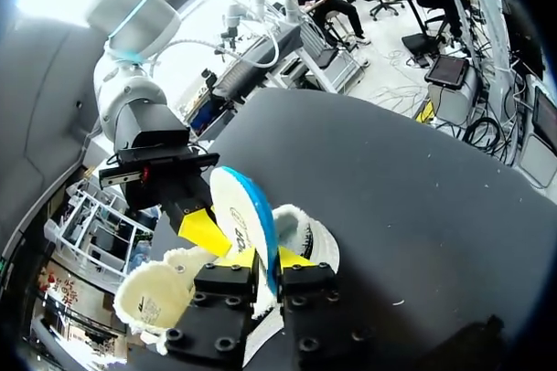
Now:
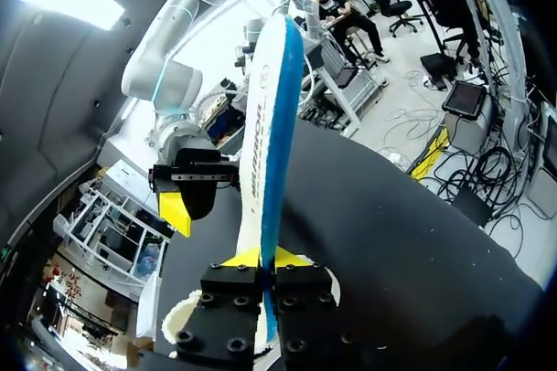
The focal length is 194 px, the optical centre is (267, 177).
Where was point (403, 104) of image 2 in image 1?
[386, 82]
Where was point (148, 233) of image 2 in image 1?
[138, 230]
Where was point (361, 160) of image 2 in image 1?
[341, 106]
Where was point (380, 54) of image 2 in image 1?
[361, 36]
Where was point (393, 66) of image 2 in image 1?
[375, 47]
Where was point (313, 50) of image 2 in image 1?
[291, 32]
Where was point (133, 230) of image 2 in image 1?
[123, 229]
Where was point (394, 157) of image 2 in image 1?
hidden
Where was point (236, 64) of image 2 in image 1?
[216, 52]
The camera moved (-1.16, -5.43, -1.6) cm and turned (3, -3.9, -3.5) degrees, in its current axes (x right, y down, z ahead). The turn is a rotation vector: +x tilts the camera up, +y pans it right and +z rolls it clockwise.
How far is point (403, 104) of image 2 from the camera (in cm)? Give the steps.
Same point in image 1: (386, 82)
Lens distortion: too large to triangulate
Depth ≈ 120.8 cm
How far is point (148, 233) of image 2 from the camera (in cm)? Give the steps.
Same point in image 1: (138, 230)
Lens distortion: too large to triangulate
Depth ≈ 299.9 cm
